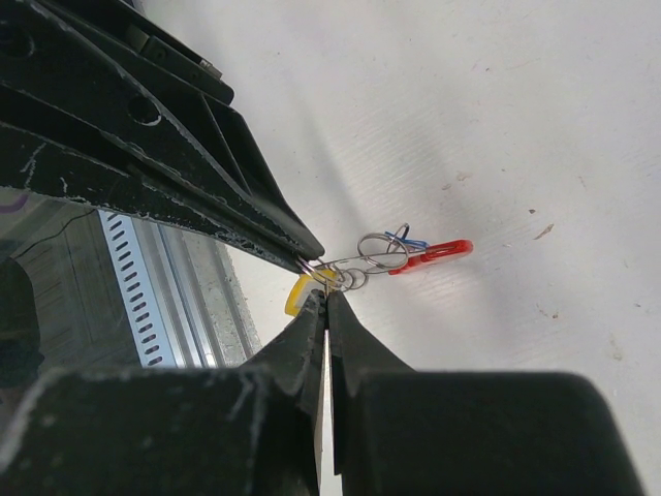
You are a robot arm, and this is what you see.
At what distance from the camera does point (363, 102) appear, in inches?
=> Approximately 12.8 inches.
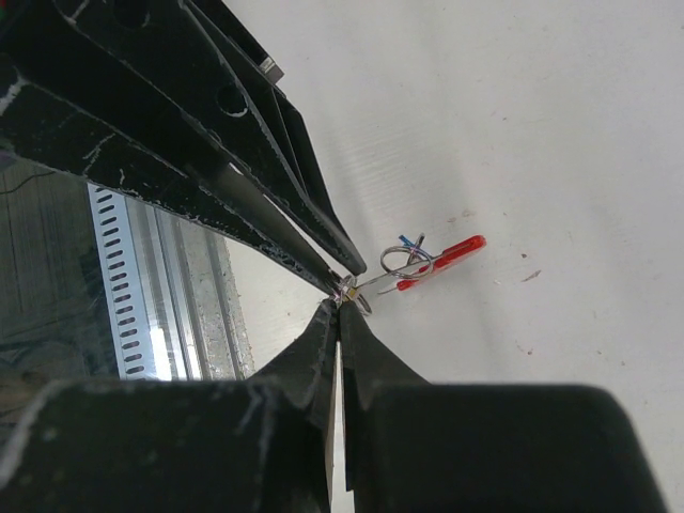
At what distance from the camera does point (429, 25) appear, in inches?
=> Approximately 13.9 inches.
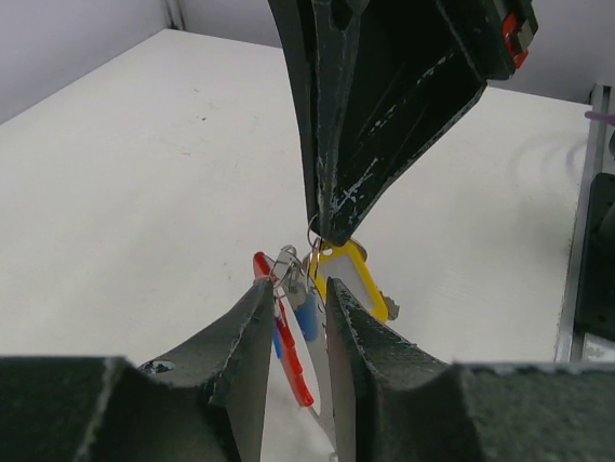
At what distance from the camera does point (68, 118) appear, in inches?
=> Approximately 22.6 inches.
